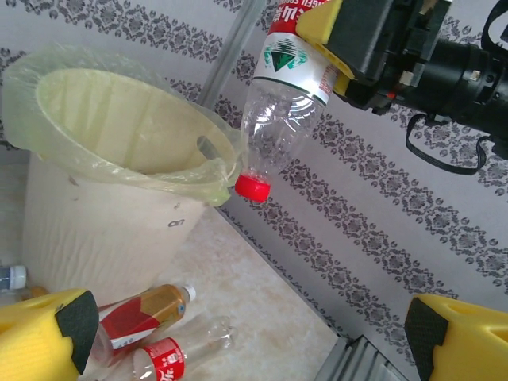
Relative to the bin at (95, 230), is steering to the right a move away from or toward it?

away from

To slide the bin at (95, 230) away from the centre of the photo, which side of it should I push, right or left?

right

